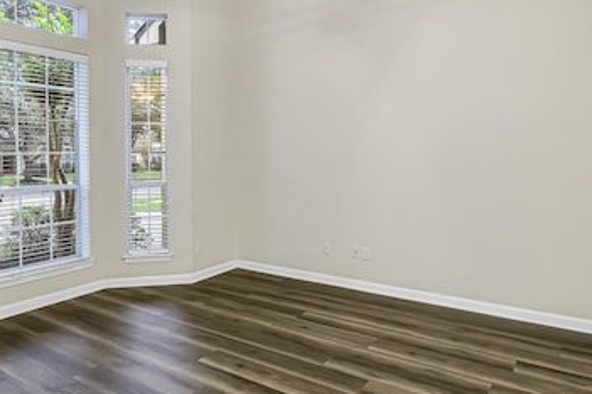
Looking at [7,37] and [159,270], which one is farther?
[159,270]

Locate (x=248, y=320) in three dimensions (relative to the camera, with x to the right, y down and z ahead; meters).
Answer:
(-0.41, 1.01, 3.74)

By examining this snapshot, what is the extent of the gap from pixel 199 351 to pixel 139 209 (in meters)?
1.95

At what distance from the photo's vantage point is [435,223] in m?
4.11

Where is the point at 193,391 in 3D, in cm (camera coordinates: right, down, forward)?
(-61, 112, 263)

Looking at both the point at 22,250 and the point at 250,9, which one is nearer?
the point at 22,250

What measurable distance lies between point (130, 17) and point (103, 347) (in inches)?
127

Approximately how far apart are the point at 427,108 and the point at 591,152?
1.23 meters

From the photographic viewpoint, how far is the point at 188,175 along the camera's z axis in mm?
4637

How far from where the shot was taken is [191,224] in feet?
15.4

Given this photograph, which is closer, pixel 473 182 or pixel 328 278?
pixel 473 182

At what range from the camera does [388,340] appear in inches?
135

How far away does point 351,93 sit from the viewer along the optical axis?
4439mm

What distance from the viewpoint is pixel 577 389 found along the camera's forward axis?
2.82m

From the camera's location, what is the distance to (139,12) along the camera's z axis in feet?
14.1

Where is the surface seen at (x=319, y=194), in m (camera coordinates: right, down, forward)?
(0.22, -0.04, 4.75)

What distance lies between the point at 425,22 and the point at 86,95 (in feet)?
10.7

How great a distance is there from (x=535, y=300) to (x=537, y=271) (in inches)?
9.1

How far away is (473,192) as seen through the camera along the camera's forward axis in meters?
3.92

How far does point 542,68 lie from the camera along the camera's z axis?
356cm

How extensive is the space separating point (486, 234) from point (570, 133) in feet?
3.28
